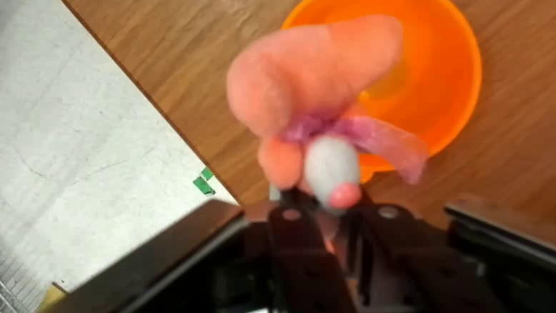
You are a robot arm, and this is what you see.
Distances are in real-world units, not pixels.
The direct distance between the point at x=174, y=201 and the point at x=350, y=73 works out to 92 cm.
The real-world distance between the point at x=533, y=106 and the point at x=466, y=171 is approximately 4 cm.
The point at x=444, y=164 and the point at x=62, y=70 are 92 cm apart.
